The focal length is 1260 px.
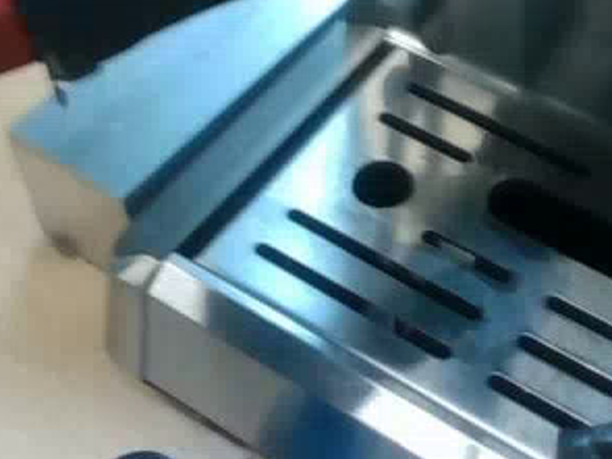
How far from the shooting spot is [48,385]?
0.411 meters

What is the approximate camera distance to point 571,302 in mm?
349

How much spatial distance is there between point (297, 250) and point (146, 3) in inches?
4.74

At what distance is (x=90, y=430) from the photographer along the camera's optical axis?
399mm

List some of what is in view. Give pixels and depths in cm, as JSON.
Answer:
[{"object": "slotted metal drip tray", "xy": [380, 273], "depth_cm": 36.0}]

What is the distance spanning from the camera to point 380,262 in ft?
1.200

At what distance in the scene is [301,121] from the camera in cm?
40.3

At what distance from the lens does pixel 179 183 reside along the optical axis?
0.393m

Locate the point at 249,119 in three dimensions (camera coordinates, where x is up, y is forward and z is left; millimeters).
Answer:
(35, 409, 18)

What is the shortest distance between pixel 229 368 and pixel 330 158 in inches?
2.95

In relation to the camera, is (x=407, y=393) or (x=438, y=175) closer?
(x=407, y=393)

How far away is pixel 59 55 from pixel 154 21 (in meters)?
0.022

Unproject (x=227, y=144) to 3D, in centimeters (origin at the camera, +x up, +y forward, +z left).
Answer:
(2.7, 40.2, 2.5)

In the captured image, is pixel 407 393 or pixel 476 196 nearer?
pixel 407 393

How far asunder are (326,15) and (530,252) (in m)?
0.126

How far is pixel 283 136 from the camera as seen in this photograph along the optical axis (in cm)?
40.0

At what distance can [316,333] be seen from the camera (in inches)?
13.74
